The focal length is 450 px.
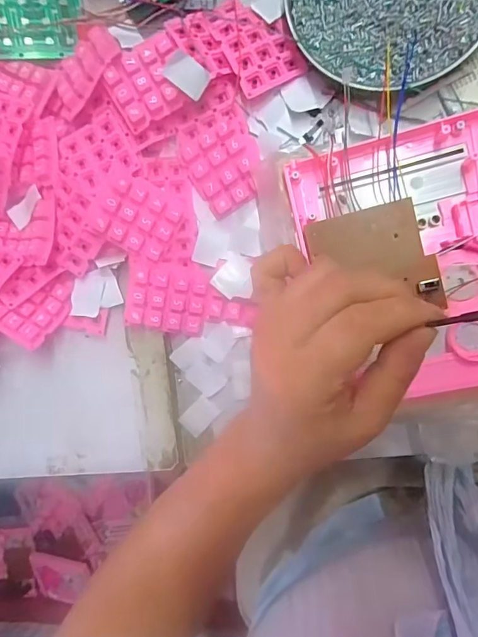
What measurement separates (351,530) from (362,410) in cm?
20.7

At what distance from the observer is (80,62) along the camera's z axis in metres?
0.318

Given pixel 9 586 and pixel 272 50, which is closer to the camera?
pixel 272 50

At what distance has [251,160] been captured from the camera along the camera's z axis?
31.8cm

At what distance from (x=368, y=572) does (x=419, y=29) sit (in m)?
0.340

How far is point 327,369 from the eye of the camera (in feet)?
0.623

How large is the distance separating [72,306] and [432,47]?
0.308 metres

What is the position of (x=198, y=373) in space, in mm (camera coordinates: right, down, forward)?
(-31, 43, 344)

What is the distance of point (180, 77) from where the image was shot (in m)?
0.306

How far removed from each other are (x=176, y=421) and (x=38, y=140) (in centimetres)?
22.6

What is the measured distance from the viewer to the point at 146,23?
0.327 meters

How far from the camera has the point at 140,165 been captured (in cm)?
32.5

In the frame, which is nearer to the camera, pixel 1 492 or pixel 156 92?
pixel 156 92

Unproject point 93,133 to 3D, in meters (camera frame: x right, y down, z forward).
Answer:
(-0.105, -0.134, 0.323)

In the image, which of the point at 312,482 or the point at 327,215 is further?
the point at 312,482

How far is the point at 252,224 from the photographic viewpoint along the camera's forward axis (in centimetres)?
31.9

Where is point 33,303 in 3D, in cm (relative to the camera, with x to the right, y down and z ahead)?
(-15.3, -1.1, 33.2)

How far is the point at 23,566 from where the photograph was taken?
1.102 m

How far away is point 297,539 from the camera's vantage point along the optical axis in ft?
1.261

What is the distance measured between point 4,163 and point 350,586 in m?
0.336

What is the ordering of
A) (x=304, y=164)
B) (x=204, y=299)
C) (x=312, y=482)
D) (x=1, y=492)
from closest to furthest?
(x=304, y=164) → (x=204, y=299) → (x=312, y=482) → (x=1, y=492)

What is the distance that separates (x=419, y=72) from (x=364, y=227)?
117mm

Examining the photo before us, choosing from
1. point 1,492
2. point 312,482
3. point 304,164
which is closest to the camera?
point 304,164
